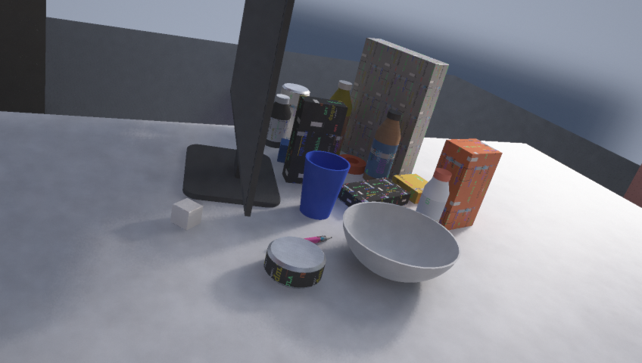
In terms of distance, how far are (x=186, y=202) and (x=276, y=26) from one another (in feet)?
1.012

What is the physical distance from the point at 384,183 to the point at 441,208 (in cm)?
16.1

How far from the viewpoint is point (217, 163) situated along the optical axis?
97.2 centimetres

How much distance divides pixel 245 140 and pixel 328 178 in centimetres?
15.6

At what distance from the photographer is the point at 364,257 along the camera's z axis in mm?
731

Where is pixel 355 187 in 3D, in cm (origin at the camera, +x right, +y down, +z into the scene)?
(6.7, 1.2, 98.1)

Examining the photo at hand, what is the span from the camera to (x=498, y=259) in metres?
0.914

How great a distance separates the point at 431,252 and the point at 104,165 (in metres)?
0.579

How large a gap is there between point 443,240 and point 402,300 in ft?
0.489

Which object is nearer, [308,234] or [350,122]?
[308,234]

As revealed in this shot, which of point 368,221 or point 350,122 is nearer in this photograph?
point 368,221

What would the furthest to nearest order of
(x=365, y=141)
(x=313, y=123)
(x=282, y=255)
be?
(x=365, y=141) → (x=313, y=123) → (x=282, y=255)

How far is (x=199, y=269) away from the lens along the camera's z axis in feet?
2.243

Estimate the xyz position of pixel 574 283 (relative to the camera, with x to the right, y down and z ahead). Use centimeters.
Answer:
(45.0, 18.1, 90.0)

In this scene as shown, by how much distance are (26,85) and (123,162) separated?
1.433 meters

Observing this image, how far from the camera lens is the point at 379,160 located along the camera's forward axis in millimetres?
1063

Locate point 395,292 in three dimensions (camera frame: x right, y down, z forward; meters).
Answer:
(0.109, 0.163, 0.744)

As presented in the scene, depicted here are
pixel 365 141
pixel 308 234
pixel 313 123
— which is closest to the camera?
pixel 308 234

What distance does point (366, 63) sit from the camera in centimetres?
113.4

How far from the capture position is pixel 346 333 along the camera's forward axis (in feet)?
2.094

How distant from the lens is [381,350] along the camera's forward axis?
625mm

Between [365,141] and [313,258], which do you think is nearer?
[313,258]

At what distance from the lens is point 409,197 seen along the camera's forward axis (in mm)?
1052
